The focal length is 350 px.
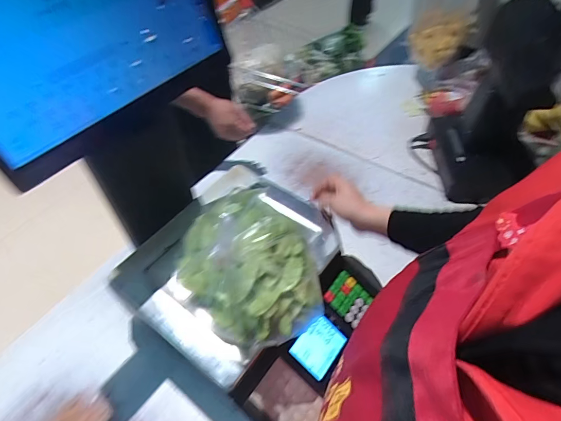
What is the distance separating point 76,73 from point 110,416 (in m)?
0.55

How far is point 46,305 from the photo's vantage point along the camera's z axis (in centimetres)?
166.1

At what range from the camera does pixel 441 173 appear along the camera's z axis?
0.87 m

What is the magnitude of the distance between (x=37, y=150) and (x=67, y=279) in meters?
1.62

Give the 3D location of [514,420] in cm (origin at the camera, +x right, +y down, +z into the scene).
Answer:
(10.2, 9.2, 15.8)

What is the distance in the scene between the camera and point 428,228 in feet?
1.81

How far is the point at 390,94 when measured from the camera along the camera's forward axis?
1179 mm

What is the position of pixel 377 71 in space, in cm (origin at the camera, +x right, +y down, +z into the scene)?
(32.7, -47.0, 121.4)

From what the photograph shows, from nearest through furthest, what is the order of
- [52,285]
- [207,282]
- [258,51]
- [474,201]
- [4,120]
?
[4,120] → [207,282] → [474,201] → [258,51] → [52,285]

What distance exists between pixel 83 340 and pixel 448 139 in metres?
0.95

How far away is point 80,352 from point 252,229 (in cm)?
44.2

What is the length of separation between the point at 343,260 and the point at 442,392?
0.54 meters

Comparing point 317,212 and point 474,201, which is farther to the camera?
point 474,201

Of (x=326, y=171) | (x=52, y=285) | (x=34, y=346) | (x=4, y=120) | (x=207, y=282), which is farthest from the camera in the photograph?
(x=52, y=285)

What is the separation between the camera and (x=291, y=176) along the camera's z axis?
0.94 meters

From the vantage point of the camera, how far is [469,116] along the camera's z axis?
85.5 centimetres

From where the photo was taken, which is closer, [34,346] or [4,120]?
[4,120]

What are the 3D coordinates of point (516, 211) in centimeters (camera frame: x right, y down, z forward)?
(17.0, 0.1, 26.3)

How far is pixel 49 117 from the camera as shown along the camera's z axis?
40.3 centimetres

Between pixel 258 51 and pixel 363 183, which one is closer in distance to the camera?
pixel 363 183

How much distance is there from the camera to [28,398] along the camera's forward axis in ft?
1.96

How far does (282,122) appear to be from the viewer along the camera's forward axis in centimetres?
109.0

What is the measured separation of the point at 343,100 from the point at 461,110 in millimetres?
352
